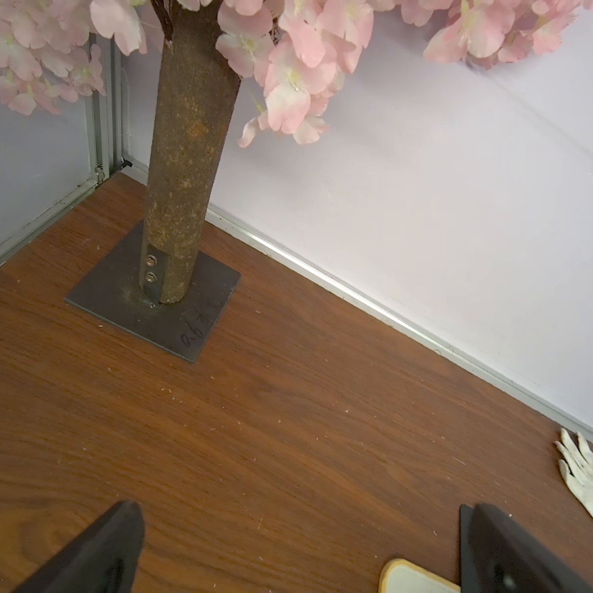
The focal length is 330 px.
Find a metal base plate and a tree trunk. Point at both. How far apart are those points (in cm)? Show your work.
Metal base plate: at (177, 326), depth ≈ 37.6 cm
Tree trunk: at (200, 83), depth ≈ 21.0 cm
Gap in the image plane ≈ 16.8 cm
Depth gap = 37.6 − 21.0 = 16.6 cm
Straight-line distance = √(gap in the image plane² + depth gap²) = √(16.8² + 16.6²) = 23.6 cm
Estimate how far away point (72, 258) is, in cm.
37.3
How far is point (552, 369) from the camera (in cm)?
56.4
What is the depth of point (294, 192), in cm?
46.7
